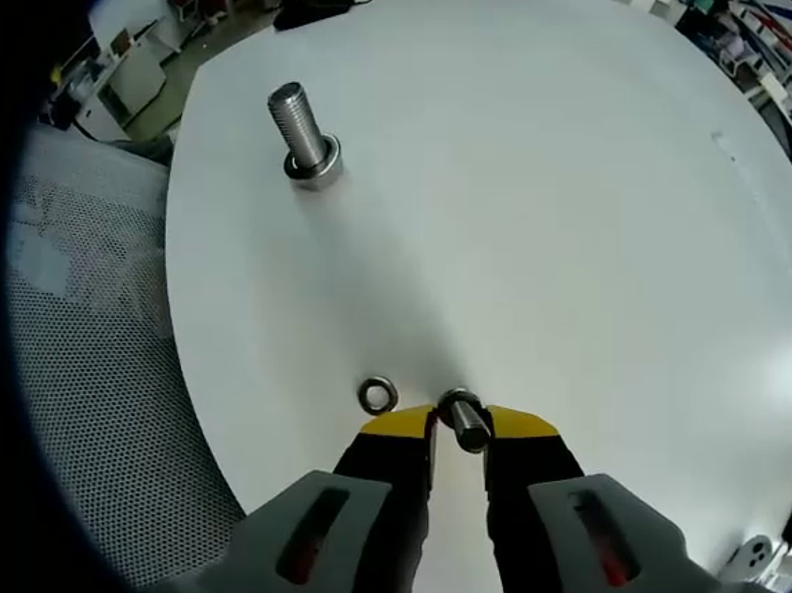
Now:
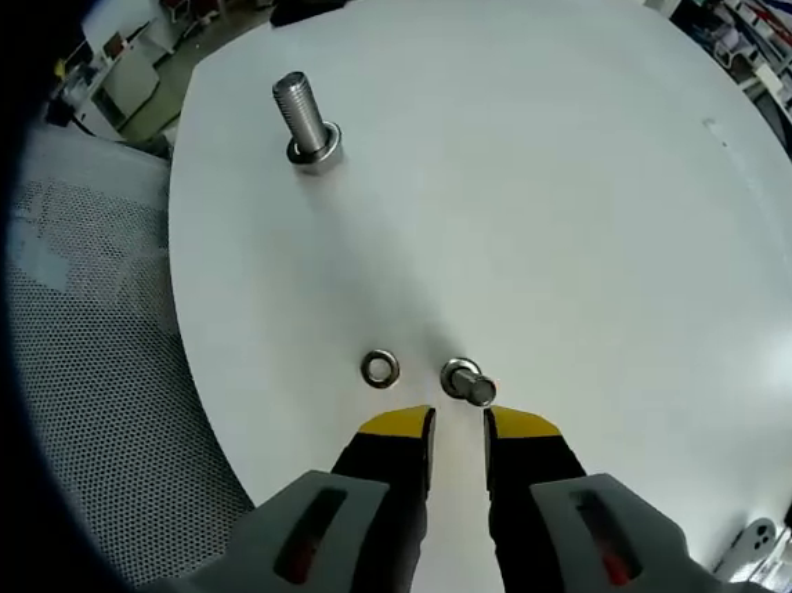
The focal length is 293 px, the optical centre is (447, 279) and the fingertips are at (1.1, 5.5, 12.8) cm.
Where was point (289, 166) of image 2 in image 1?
[286, 181]
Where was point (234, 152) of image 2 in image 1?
[232, 162]
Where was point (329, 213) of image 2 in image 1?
[328, 228]
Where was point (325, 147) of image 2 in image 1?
[324, 161]
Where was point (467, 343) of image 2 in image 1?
[470, 350]
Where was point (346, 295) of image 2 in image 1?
[343, 314]
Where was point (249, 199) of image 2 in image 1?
[246, 213]
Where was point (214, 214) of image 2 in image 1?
[212, 227]
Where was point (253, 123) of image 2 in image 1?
[252, 131]
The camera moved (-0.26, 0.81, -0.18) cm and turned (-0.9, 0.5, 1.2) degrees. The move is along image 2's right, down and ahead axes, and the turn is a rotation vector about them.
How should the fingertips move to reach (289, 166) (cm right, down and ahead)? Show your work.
Same point in image 1: (286, 181)
Lens distortion: too large to triangulate
Depth ~ 16.4 cm
Right of the camera ~ -10.5 cm
Down from the camera ~ -7.5 cm
From the fingertips = (right, down, depth) - fingertips = (-10.5, -7.5, 16.4) - (1.1, 5.5, 12.8) = (-11.6, -13.0, 3.6) cm
Would closing now pinch that exact spot? no
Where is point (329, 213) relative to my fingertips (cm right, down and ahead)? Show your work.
Same point in image 1: (328, 228)
Lens distortion: too large to triangulate
Depth ~ 15.6 cm
Right of the camera ~ -6.8 cm
Down from the camera ~ -3.8 cm
From the fingertips = (right, down, depth) - fingertips = (-6.8, -3.8, 15.6) - (1.1, 5.5, 12.8) = (-7.9, -9.3, 2.8) cm
Would closing now pinch that exact spot? no
